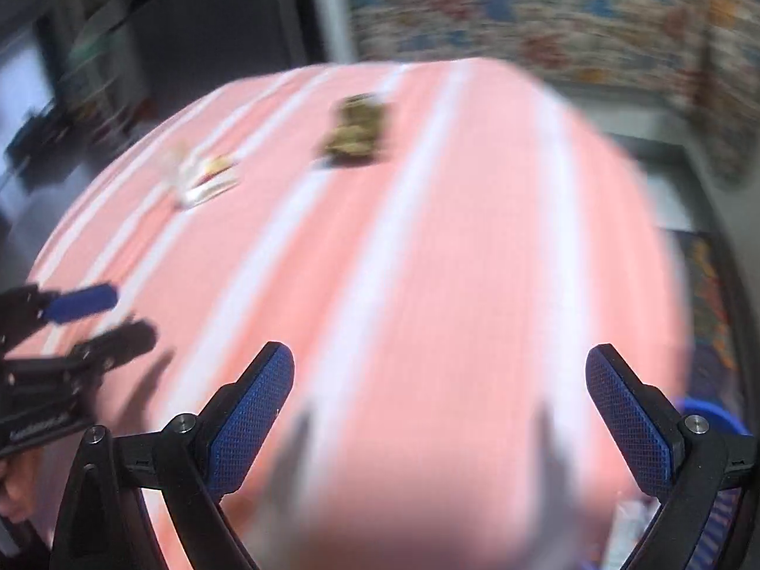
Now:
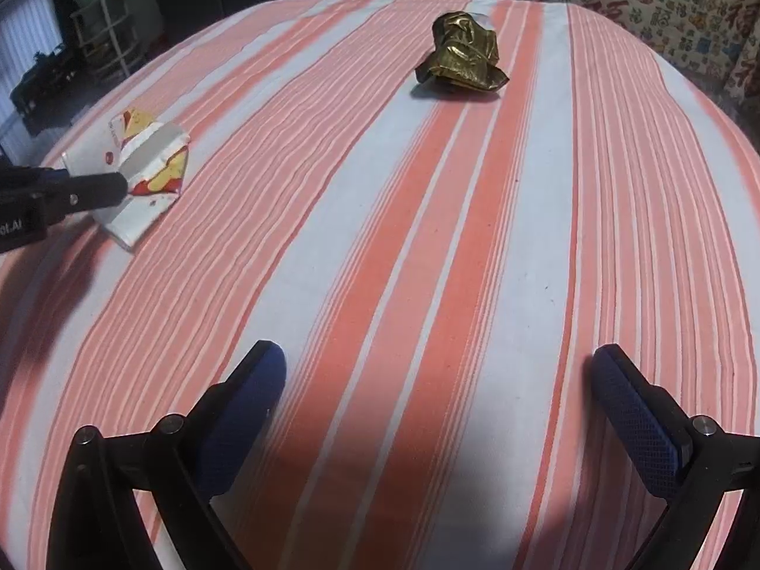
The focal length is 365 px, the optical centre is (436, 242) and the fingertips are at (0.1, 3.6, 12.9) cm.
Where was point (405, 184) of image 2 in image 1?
[302, 239]
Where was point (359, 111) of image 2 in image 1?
[285, 181]
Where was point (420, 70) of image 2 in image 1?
[330, 147]
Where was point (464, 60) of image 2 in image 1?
[356, 137]
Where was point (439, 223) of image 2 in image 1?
[323, 266]
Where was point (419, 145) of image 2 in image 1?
[320, 206]
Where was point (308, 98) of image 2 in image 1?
[255, 172]
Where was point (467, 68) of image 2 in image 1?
[363, 141]
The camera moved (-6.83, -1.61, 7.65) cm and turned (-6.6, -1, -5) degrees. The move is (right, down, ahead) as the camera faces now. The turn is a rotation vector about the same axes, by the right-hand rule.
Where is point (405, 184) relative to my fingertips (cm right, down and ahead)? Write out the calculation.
Same point in image 1: (302, 239)
Lens distortion: too large to triangulate
Estimated depth ≈ 15.8 cm
Right of the camera = (x − centre x) × depth ÷ focal length = (405 − 436) × 15.8 ÷ 365 = -1.3 cm
Down from the camera = (y − centre y) × depth ÷ focal length = (184 − 242) × 15.8 ÷ 365 = -2.5 cm
Offset = (right, down, depth) − fingertips = (-1.3, -2.5, 15.8) − (0.1, 3.6, 12.9) = (-1.4, -6.1, 2.9) cm
Would the fingertips close on that exact spot? no
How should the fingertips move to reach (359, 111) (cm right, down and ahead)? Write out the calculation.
Same point in image 1: (285, 181)
Lens distortion: too large to triangulate
Estimated depth ≈ 19.6 cm
Right of the camera ≈ -4.4 cm
Down from the camera ≈ -7.5 cm
Offset = (right, down, depth) − fingertips = (-4.4, -7.5, 19.6) − (0.1, 3.6, 12.9) = (-4.5, -11.1, 6.7) cm
Would the fingertips close on that exact spot? no
